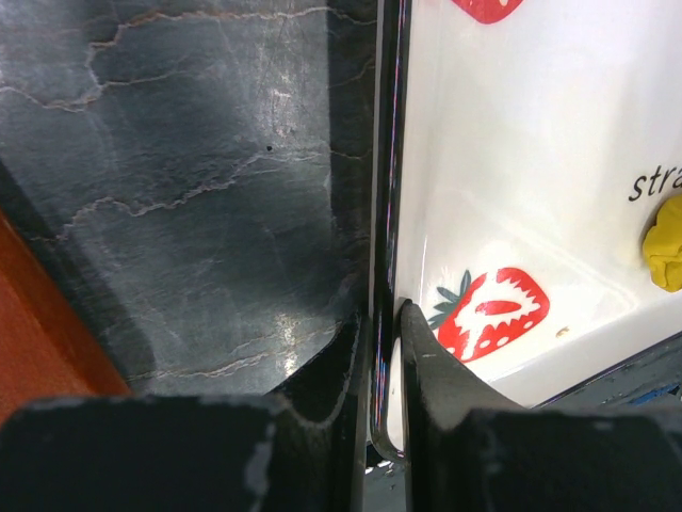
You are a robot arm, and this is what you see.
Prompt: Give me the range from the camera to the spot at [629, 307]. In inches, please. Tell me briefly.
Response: Its depth is about 8.9 inches.

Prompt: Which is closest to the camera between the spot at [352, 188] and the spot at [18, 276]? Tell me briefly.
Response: The spot at [18, 276] is the nearer one.

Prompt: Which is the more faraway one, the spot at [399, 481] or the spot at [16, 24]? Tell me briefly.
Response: The spot at [399, 481] is farther.

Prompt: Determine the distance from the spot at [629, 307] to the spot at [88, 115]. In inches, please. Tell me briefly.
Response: I'd say 9.7 inches.

